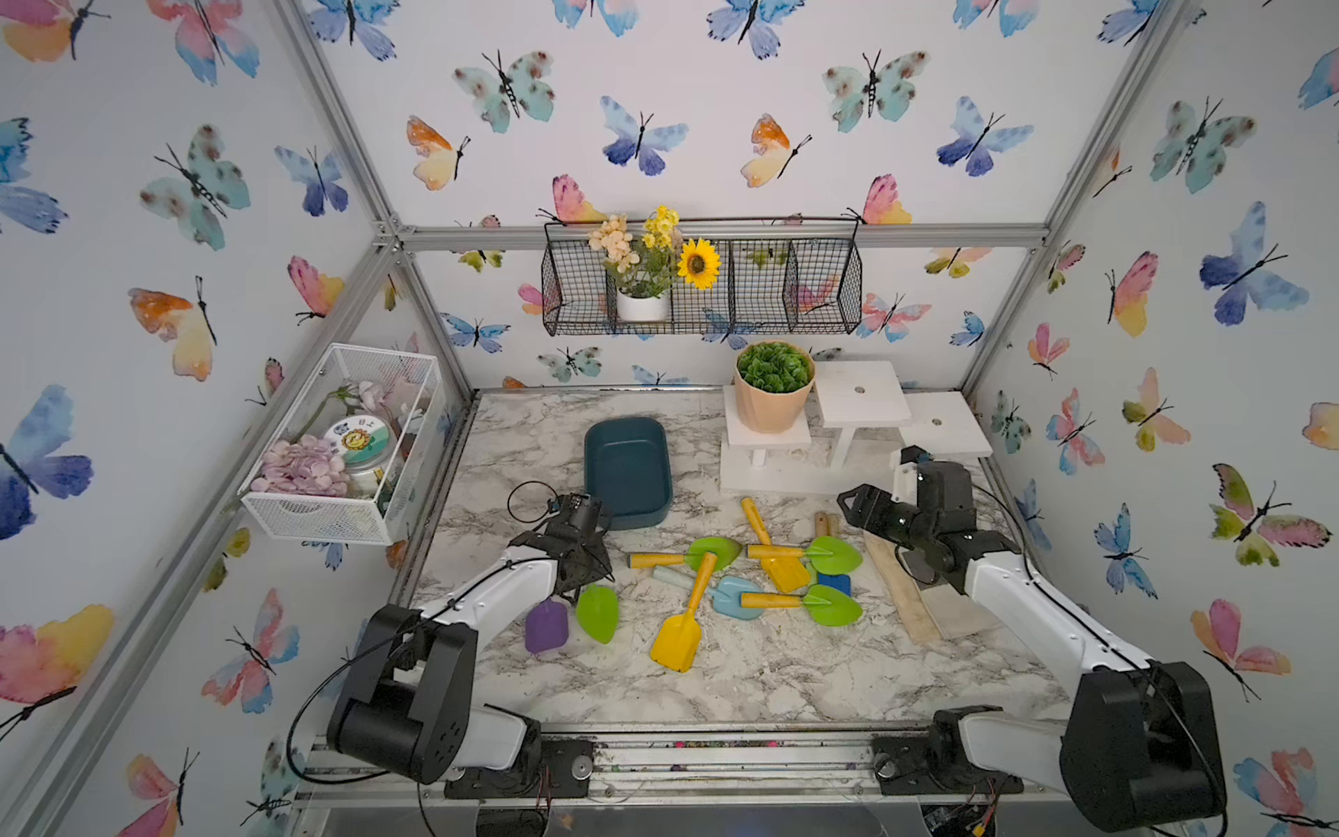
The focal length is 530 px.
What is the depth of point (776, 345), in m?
0.90
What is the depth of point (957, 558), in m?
0.62
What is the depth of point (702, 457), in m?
1.12
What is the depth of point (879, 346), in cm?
117.0
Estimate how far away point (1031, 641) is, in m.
0.52
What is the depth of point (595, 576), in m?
0.82
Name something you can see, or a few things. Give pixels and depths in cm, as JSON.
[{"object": "green shovel", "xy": [828, 604], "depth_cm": 88.9}, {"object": "yellow shovel orange handle", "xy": [675, 645], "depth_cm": 86.8}, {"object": "yellow square scoop", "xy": [789, 574], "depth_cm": 93.9}, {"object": "dark teal storage box", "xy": [632, 453], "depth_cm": 110.6}, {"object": "blue shovel wooden handle", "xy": [827, 526], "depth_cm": 98.1}, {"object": "terracotta pot green plant", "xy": [773, 379], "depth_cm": 85.6}]
